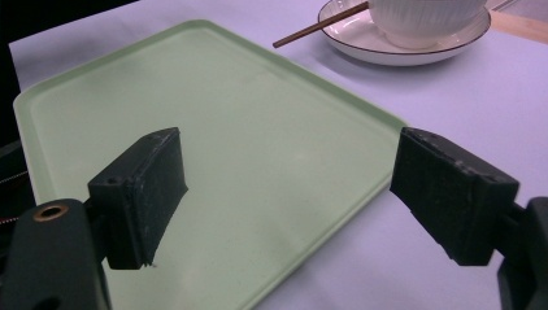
depth to the surface at column 307, row 70 - 30 cm
depth at the surface at column 313, row 94 - 29 cm
the surface at column 320, row 289/the surface at column 59, row 217 farther from lens - the surface at column 320, row 289
